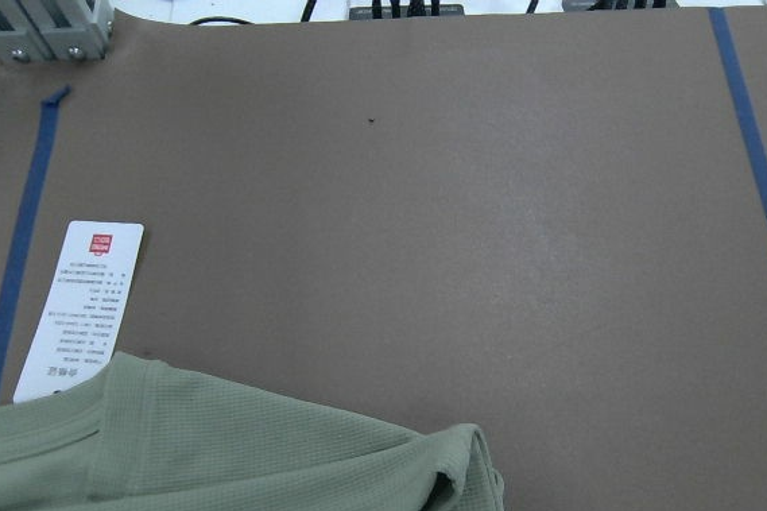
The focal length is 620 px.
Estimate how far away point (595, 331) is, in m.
0.307
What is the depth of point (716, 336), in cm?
30.6
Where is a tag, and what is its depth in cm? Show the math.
Pixel: (82, 316)
Edge pixels: (57, 391), (112, 223)
Size in pixels = √((112 - 57)² + (391 - 223)²) = 177 px
Actual size ≈ 9.1 cm
Distance = focal length · actual size / size in pixels = 620 · 9.1 / 177 = 31.9 cm
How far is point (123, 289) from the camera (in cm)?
31.6
